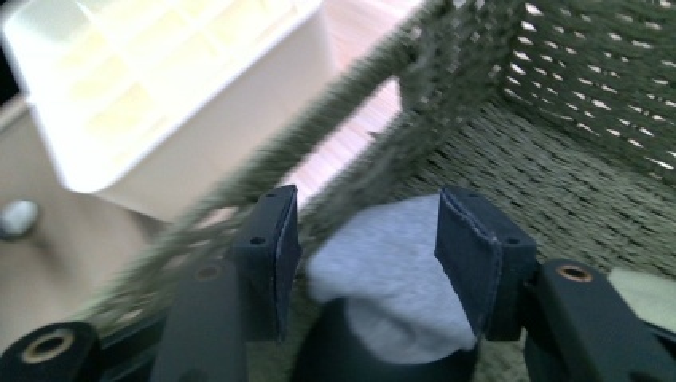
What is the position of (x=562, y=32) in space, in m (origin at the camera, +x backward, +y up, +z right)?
(-0.172, 0.079, 0.112)

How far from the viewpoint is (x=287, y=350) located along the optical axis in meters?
0.194

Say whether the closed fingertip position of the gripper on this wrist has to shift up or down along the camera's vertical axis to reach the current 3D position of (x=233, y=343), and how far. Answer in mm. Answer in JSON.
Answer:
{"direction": "down", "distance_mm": 17}

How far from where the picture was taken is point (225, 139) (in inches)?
9.04

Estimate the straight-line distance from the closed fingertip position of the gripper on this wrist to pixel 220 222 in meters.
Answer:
0.052

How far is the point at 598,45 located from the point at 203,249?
0.197 m

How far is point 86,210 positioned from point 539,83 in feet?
1.176

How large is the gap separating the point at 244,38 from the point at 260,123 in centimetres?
12.2

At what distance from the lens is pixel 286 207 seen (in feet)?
0.296

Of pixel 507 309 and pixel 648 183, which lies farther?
pixel 648 183

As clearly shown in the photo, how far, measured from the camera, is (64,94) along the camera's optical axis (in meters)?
0.294

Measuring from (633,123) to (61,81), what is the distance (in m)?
0.427

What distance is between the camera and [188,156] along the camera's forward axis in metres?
0.218

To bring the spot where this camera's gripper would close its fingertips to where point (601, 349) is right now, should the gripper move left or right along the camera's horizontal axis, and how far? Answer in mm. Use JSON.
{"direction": "right", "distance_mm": 29}

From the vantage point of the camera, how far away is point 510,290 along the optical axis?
71mm

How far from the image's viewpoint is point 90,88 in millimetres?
308

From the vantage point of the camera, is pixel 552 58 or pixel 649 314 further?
pixel 552 58

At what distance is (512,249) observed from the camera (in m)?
0.069

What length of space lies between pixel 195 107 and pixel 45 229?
0.714 ft

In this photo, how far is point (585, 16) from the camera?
0.158 meters

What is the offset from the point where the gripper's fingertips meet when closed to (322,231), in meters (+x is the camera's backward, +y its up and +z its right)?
(-0.069, -0.015, -0.016)

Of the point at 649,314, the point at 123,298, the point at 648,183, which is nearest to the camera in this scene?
the point at 123,298

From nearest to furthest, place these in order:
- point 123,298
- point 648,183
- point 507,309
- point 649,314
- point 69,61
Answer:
1. point 507,309
2. point 123,298
3. point 649,314
4. point 648,183
5. point 69,61

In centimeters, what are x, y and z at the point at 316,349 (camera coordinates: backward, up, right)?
(-18.5, -8.6, -1.1)

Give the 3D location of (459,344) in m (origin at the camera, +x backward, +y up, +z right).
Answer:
(-0.158, -0.071, 0.056)

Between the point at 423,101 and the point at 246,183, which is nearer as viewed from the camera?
the point at 246,183

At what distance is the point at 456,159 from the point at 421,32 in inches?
4.12
